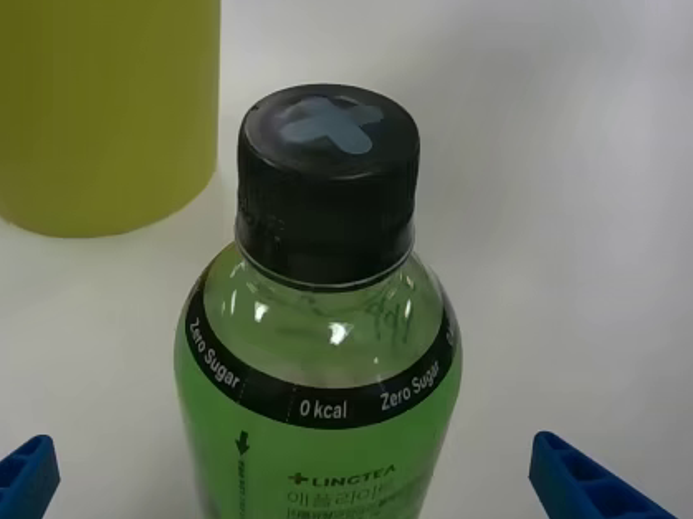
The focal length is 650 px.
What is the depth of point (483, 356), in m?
0.333
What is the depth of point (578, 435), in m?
0.300
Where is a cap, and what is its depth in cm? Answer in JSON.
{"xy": [316, 185], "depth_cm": 9.8}
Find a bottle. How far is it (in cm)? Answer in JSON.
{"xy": [318, 387], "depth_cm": 11.6}
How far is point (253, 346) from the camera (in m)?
0.119
